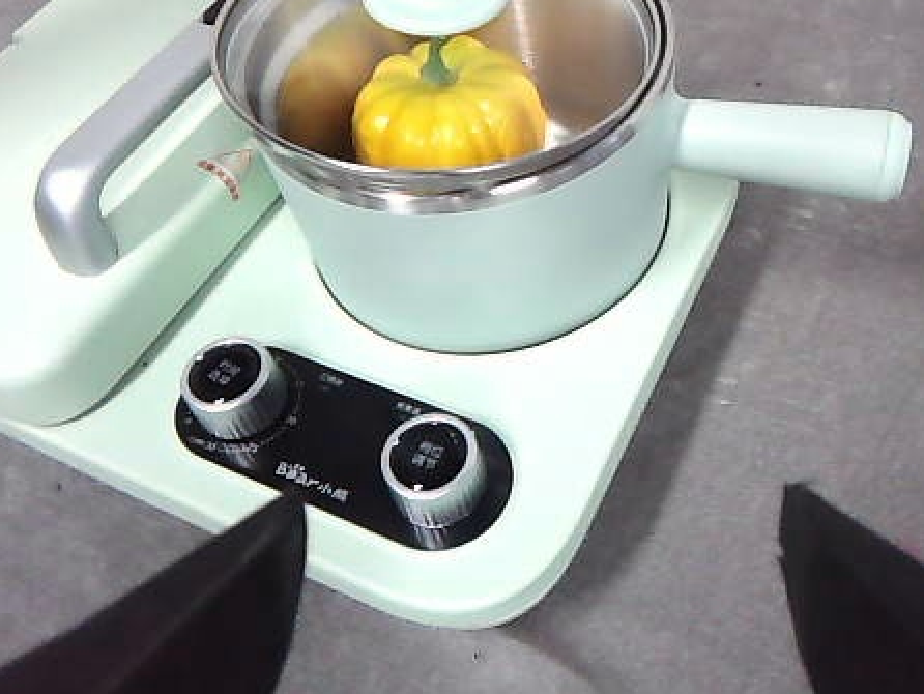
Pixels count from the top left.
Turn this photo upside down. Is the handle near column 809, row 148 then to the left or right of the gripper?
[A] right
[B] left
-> [B] left
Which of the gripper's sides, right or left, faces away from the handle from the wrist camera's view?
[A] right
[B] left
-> [B] left
